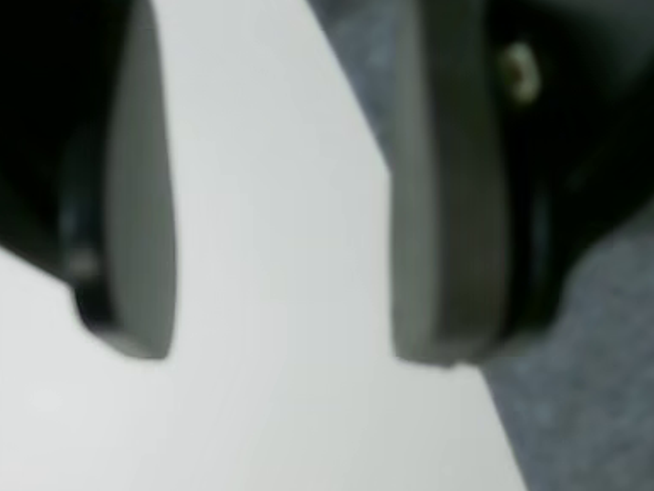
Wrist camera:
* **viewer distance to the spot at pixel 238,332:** 206 millimetres
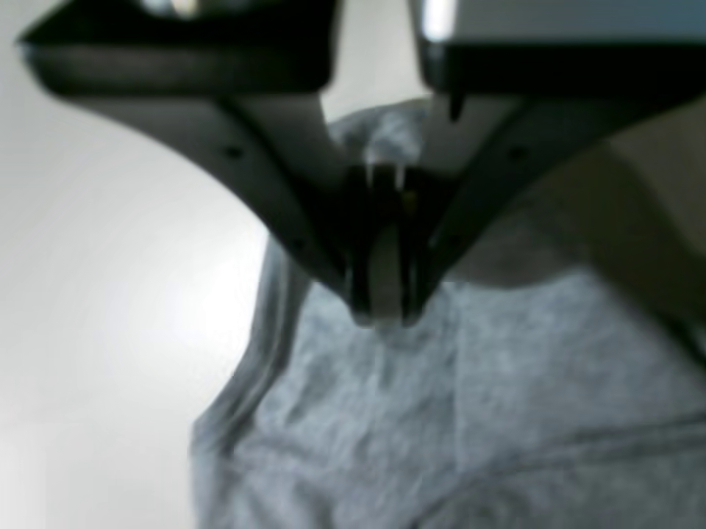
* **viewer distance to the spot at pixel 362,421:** 185 millimetres
